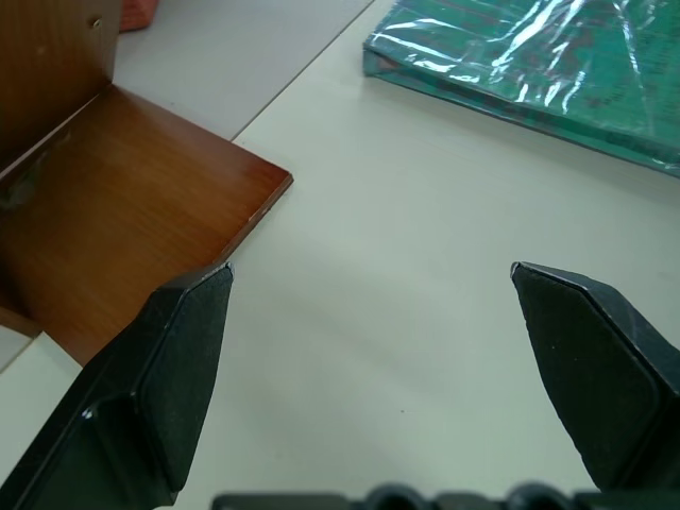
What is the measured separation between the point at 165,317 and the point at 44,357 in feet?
0.764

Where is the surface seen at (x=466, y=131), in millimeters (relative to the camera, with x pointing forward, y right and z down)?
(293, 89, -88)

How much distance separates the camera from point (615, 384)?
67mm

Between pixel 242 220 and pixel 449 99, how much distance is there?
171mm

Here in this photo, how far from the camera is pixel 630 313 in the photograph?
0.070 meters

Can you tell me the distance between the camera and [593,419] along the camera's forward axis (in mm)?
72

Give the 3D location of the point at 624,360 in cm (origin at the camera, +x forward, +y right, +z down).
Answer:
(6.5, 4.4, 1.6)

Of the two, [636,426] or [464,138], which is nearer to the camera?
[636,426]

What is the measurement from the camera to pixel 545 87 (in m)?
0.273

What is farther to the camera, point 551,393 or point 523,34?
point 523,34

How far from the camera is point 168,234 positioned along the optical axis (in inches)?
10.41

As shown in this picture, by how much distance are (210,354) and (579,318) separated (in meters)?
0.071

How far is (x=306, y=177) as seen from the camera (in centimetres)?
28.7

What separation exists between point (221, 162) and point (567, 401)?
262mm

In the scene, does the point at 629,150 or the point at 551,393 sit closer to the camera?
the point at 551,393

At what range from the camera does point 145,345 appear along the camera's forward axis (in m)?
0.065

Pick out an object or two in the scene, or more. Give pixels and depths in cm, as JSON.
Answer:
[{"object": "teal-green book", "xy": [553, 64], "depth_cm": 28.1}]

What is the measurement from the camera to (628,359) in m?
0.064
